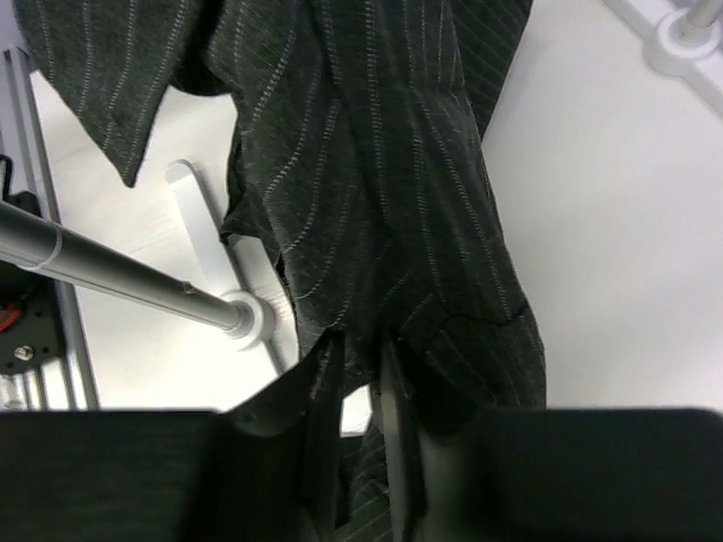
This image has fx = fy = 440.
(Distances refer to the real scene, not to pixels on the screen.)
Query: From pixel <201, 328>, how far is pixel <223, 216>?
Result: 117 millimetres
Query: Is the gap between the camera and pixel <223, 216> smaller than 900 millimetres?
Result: Yes
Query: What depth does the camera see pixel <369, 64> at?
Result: 118 millimetres
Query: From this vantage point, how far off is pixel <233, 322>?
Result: 384 millimetres
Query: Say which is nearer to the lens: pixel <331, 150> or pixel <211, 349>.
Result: Pixel <331, 150>
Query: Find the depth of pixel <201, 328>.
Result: 444 millimetres
